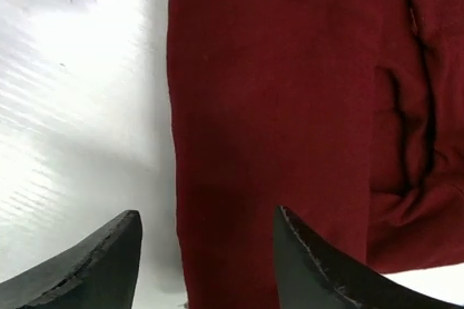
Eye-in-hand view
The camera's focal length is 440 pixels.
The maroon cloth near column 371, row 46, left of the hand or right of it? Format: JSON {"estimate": "right"}
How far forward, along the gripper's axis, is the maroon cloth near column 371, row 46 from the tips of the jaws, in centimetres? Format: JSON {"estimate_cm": 6.8}
